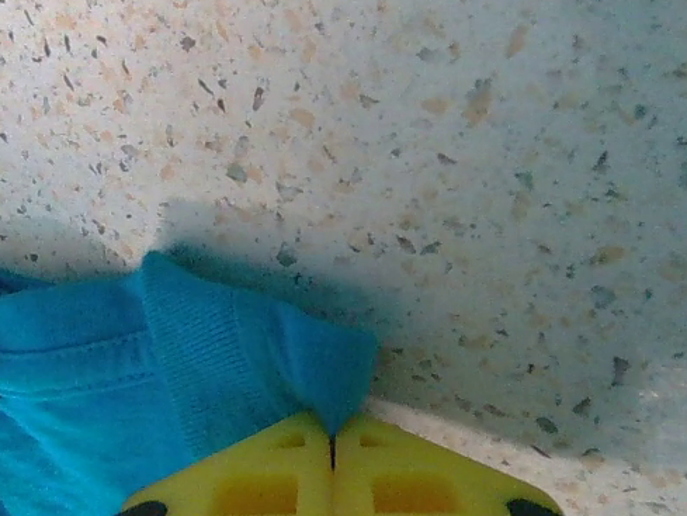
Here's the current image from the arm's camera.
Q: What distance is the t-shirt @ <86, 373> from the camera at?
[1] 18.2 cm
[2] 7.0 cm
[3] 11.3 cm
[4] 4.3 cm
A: 3
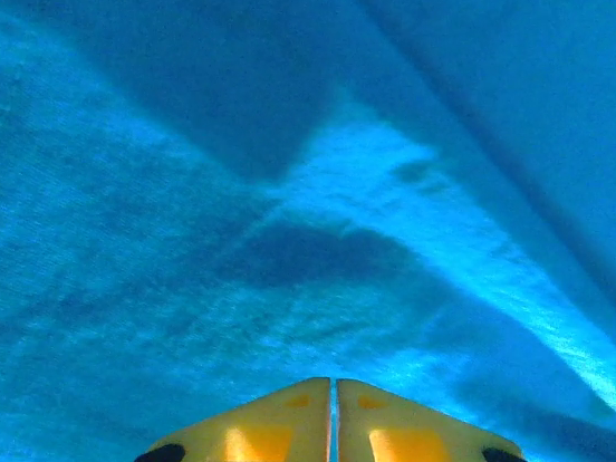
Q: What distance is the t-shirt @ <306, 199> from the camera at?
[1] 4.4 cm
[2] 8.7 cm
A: 2
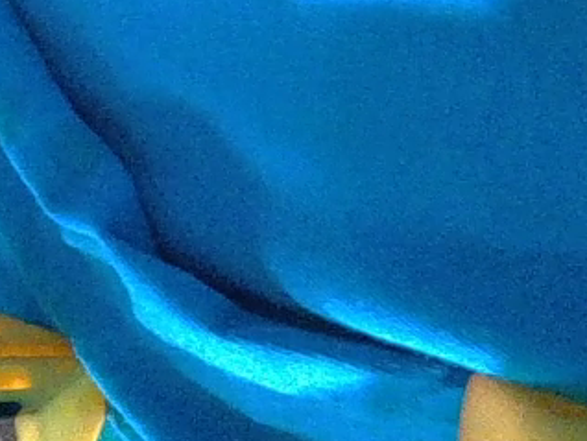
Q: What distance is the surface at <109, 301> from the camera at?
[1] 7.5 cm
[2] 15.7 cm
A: 2
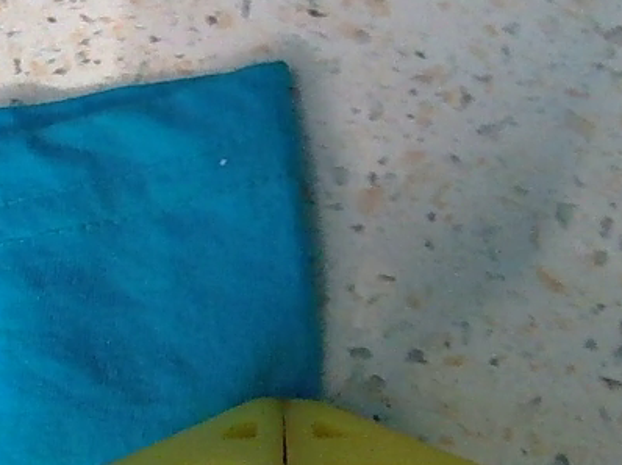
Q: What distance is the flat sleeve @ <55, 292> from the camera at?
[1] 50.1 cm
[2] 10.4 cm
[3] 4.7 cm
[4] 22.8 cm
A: 2
